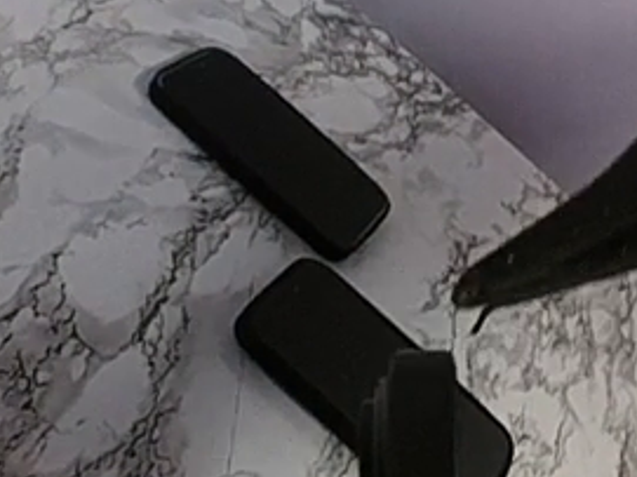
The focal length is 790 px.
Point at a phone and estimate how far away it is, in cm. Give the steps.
Position in the image: (224, 106)
Edges: (173, 62), (368, 235)
Apparent size = sqrt((368 - 173)^2 + (235 - 62)^2) = 261 px
Actual size ≈ 15.2 cm
Depth = focal length * actual size / apparent size = 790 * 15.2 / 261 = 46.0 cm
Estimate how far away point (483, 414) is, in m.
0.402
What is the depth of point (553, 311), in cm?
53.4
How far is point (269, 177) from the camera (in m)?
0.431
